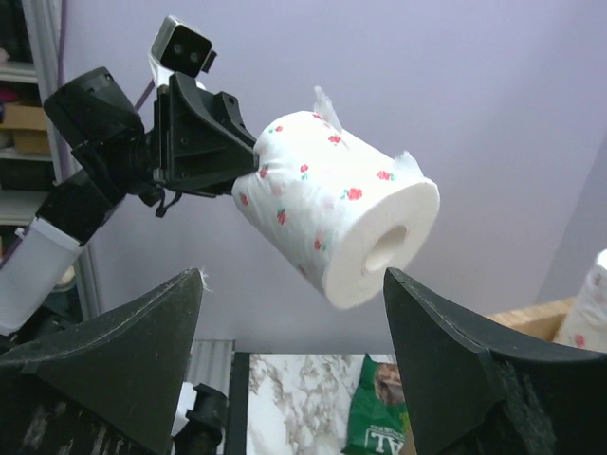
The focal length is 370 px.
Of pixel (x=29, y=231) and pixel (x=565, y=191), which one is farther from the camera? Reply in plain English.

Pixel (x=565, y=191), it's more distant.

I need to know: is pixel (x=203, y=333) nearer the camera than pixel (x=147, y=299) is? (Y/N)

N.

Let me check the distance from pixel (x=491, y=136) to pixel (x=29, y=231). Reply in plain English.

My estimate is 761 millimetres.

